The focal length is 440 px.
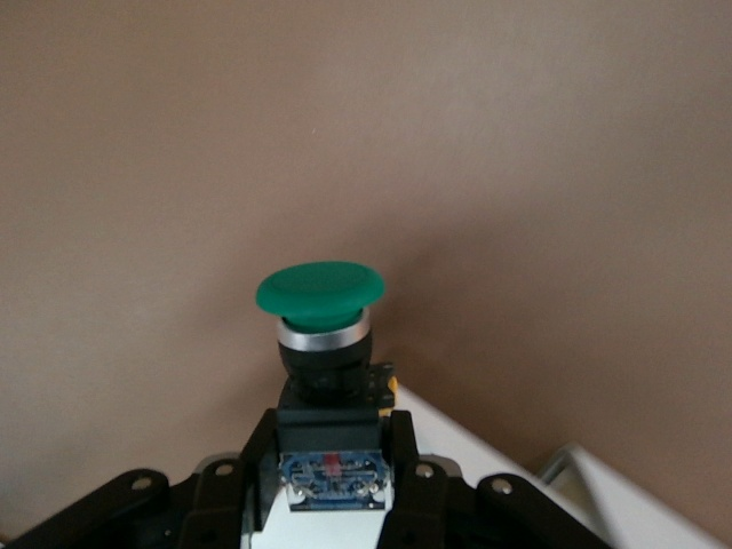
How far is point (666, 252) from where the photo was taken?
1.077ft

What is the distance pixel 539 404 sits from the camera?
1.216 ft

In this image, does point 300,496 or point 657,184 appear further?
point 657,184

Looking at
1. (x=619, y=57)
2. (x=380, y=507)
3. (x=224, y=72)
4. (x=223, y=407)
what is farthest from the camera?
(x=223, y=407)

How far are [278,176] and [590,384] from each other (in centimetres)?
30.7

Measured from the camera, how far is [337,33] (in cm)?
32.8

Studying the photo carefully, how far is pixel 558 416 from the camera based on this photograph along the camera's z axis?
0.37m

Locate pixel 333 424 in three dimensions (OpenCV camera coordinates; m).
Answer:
(-0.011, 0.046, 0.138)

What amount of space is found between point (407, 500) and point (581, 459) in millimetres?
324

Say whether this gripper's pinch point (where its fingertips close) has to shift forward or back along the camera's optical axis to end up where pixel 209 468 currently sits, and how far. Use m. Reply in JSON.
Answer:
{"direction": "back", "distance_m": 0.047}

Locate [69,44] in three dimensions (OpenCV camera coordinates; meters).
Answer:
(-0.246, -0.191, 0.360)

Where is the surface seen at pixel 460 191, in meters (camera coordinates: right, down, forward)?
(0.070, -0.065, 0.341)

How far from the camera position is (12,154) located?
15.38 inches

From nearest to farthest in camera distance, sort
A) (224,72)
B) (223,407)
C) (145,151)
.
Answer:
(224,72)
(145,151)
(223,407)

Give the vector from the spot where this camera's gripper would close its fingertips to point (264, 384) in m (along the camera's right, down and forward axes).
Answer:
(-0.085, 0.040, 0.241)

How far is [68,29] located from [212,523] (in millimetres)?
424

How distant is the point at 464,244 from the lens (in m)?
0.35

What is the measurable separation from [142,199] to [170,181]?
33 mm

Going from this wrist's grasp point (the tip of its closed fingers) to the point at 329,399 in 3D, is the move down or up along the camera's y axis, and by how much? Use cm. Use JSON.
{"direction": "up", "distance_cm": 2.1}

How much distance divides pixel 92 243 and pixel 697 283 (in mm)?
505

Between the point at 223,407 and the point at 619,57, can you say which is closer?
the point at 619,57

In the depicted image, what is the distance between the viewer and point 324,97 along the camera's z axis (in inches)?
13.40

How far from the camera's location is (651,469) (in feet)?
1.21

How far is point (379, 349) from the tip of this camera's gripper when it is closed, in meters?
0.22

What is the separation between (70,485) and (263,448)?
1.564ft

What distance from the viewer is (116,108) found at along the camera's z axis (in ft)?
1.20

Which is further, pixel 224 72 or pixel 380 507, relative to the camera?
pixel 224 72
